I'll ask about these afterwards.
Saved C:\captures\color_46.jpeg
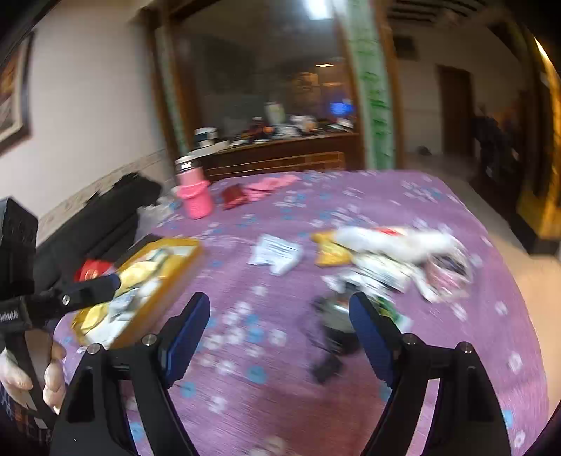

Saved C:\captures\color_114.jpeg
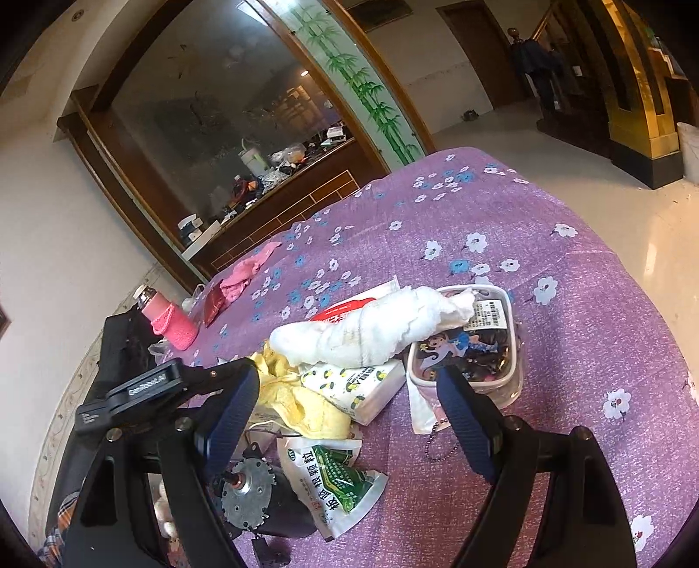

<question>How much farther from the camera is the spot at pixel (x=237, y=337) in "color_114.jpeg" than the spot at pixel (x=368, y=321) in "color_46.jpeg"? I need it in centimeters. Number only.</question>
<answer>33.2</answer>
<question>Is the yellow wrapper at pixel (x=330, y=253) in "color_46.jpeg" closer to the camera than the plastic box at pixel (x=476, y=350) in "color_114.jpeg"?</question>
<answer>No</answer>
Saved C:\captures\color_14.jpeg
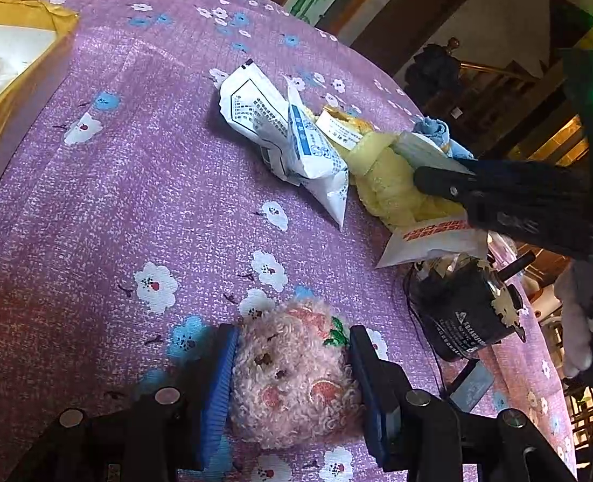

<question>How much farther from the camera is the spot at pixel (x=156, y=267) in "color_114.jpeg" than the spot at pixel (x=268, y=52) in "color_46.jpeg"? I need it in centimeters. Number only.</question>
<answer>59.1</answer>
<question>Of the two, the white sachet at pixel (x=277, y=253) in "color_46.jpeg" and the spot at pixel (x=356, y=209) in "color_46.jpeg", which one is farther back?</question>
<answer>spot at pixel (x=356, y=209) in "color_46.jpeg"</answer>
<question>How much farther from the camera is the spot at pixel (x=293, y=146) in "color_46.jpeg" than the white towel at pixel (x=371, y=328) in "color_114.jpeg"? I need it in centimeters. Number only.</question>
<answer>103.2</answer>
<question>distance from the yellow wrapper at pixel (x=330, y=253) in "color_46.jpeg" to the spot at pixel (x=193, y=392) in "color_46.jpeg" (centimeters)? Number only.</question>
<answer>27.8</answer>
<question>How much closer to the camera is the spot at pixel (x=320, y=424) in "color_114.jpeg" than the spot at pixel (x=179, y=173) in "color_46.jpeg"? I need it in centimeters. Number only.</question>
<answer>37.5</answer>
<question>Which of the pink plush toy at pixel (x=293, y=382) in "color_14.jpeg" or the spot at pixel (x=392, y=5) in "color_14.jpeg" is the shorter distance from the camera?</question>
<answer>pink plush toy at pixel (x=293, y=382) in "color_14.jpeg"</answer>
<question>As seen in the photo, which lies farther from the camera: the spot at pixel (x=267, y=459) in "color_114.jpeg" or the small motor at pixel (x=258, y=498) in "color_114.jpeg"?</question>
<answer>spot at pixel (x=267, y=459) in "color_114.jpeg"</answer>
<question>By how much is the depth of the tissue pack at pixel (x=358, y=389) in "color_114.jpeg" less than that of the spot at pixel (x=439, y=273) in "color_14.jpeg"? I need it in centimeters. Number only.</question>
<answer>3.0</answer>
